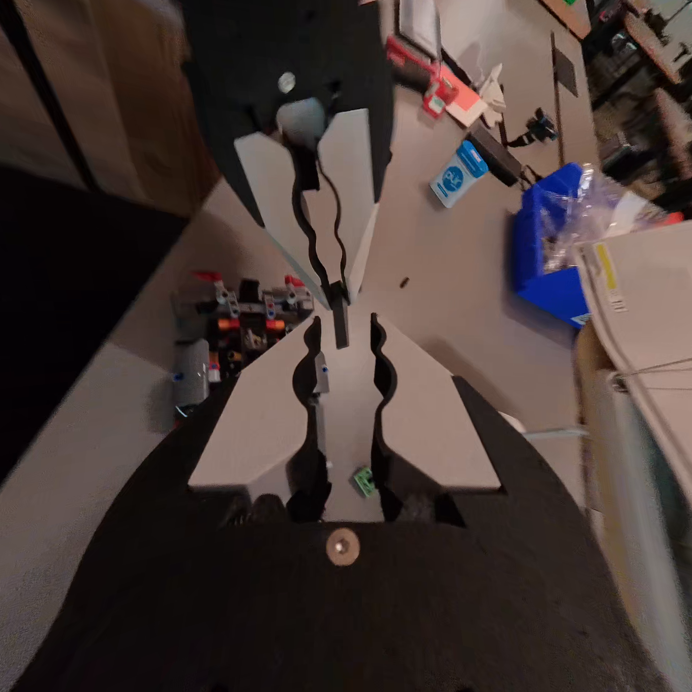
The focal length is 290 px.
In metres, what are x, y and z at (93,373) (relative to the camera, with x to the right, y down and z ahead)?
(-0.192, 0.021, 0.221)

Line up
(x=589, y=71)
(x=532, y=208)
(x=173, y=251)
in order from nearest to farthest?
(x=173, y=251), (x=532, y=208), (x=589, y=71)

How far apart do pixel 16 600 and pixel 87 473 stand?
71mm

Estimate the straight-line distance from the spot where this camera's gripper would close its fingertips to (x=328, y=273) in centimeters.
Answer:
19.7

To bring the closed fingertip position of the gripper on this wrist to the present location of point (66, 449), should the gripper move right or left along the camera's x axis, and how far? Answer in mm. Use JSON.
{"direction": "left", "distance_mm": 195}

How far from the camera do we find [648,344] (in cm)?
19.3

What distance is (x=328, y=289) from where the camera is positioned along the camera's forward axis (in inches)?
7.18

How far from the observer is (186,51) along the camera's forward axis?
429 millimetres

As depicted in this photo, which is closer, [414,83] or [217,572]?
[217,572]

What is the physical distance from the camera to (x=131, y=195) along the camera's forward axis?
39.96 inches

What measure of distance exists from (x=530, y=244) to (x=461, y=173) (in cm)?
15.6

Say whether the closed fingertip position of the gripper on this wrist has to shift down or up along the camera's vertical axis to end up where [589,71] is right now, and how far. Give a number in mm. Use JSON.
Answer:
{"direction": "up", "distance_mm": 3205}

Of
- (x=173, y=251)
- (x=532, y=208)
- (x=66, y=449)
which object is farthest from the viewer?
(x=532, y=208)

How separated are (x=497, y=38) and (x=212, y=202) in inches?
40.73

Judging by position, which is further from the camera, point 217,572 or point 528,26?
point 528,26

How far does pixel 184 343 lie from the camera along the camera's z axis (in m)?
0.236

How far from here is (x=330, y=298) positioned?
187mm

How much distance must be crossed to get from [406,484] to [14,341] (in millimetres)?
352

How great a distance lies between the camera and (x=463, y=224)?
0.470m

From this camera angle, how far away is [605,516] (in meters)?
0.181

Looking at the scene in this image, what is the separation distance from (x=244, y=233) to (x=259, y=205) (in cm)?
17.3

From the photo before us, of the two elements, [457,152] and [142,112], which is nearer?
[457,152]

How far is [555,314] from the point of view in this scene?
1.603 ft

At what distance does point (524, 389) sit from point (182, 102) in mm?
719

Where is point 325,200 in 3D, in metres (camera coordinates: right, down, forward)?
(-0.025, -0.184, 0.368)

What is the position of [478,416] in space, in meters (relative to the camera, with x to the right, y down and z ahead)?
(0.037, 0.019, 0.080)

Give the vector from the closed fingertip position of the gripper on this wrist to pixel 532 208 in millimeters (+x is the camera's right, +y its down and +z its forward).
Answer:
(305, -209, 322)
